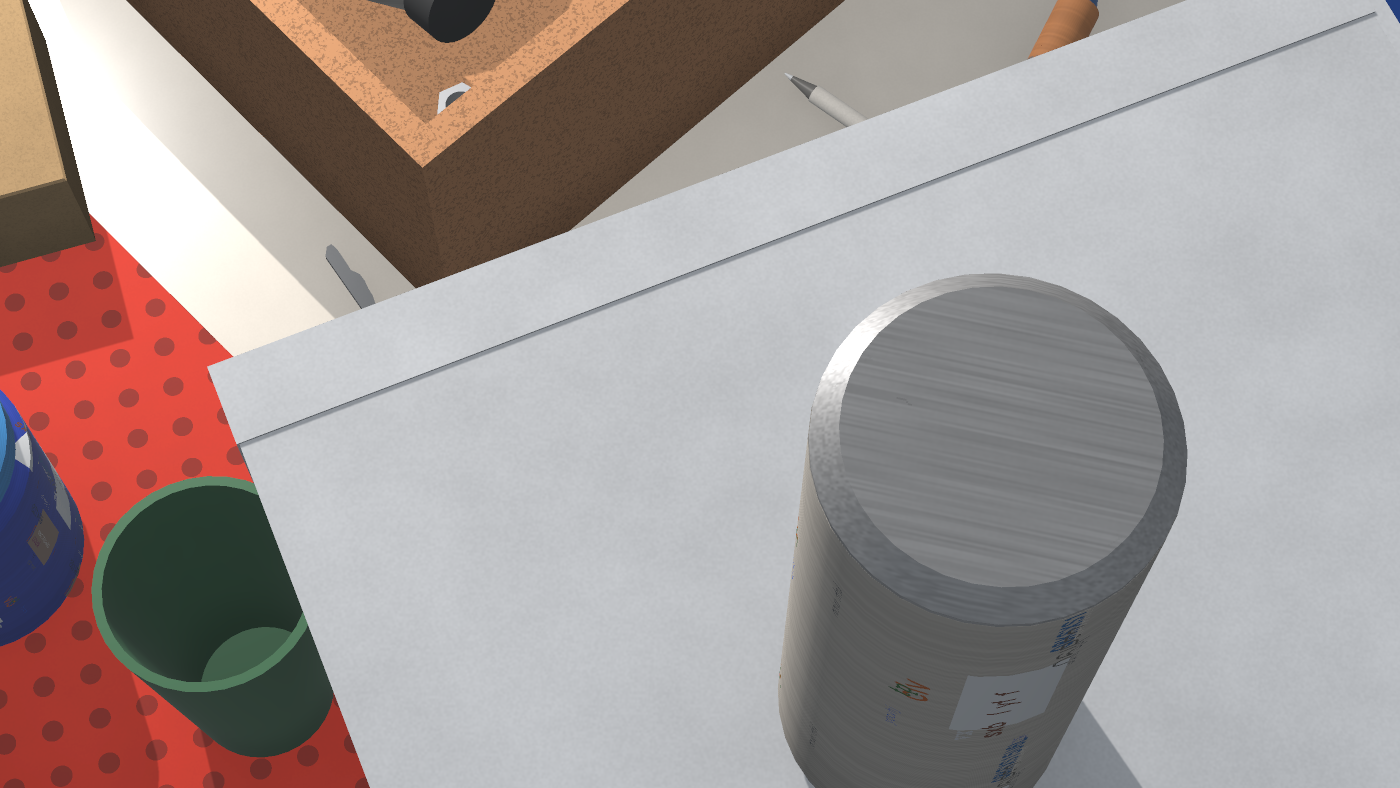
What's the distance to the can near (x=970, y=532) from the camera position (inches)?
roughly 13.5 inches

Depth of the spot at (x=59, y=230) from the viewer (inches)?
roughly 35.2 inches

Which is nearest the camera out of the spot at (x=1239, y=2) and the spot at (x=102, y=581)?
the spot at (x=1239, y=2)

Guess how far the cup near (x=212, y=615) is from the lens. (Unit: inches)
roughly 32.6 inches

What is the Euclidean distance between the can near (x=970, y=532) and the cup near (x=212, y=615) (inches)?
roughly 20.8 inches

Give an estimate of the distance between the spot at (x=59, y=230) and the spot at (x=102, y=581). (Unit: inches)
roughly 7.7 inches

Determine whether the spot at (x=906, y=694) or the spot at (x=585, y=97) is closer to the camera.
the spot at (x=906, y=694)

